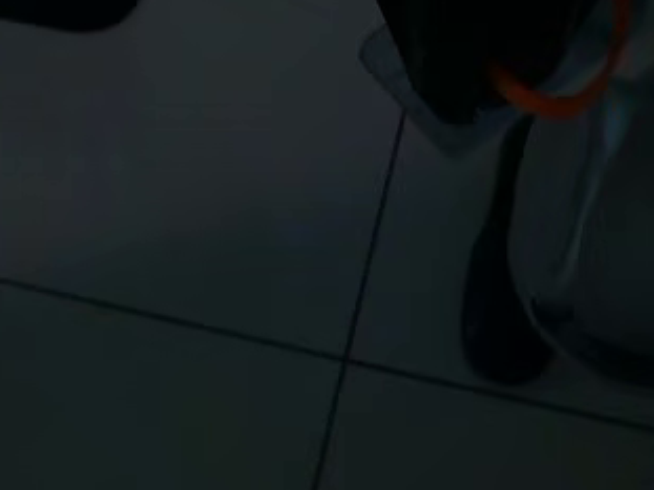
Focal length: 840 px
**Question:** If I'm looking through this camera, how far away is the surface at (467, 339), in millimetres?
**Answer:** 554

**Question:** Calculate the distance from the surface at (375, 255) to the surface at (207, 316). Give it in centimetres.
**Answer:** 12.1

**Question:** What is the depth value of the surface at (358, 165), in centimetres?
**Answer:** 58.0

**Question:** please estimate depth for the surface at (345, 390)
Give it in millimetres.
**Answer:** 556

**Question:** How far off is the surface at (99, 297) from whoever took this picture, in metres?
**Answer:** 0.589

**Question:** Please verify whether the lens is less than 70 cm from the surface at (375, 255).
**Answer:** yes

